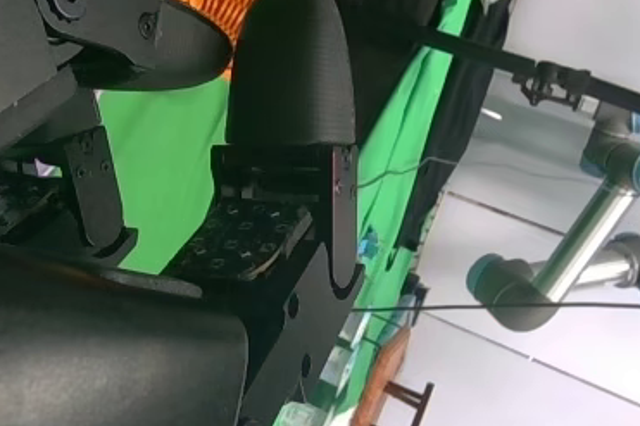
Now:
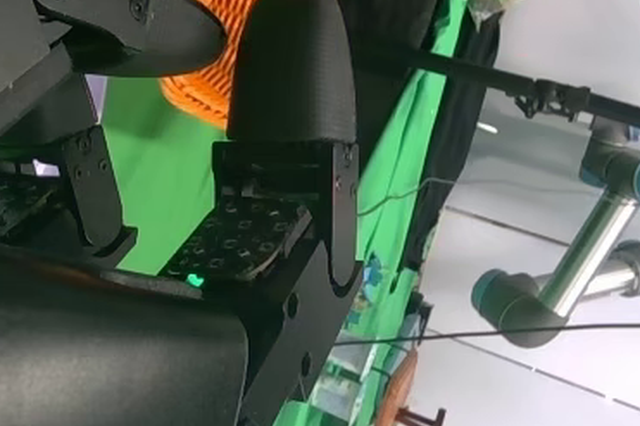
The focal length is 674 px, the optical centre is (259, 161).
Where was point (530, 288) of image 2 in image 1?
[525, 274]
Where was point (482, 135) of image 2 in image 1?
[486, 121]
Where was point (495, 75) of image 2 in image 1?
[502, 56]
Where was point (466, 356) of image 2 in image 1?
[458, 338]
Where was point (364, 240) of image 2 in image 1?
[363, 216]
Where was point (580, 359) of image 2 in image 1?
[571, 347]
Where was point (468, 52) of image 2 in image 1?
[475, 33]
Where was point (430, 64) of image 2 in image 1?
[436, 42]
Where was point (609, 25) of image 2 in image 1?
[620, 17]
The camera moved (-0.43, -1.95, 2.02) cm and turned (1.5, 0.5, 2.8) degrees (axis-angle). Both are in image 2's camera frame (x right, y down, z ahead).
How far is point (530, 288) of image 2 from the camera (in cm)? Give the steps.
Same point in image 1: (525, 274)
Lens distortion: small
Without the rotation = (525, 274) rotated by (-1.5, -0.5, -2.8) degrees = (525, 279)
Shift in y = 279 − 288 = -9 px, too small to triangulate
Estimated depth ≈ 150.1 cm
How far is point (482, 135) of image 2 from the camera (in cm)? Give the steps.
Same point in image 1: (486, 121)
Lens distortion: small
Without the rotation = (486, 121) rotated by (-1.5, -0.5, -2.8) degrees = (477, 128)
Shift in y = 128 − 135 = -7 px, too small to triangulate
Estimated depth ≈ 172.6 cm
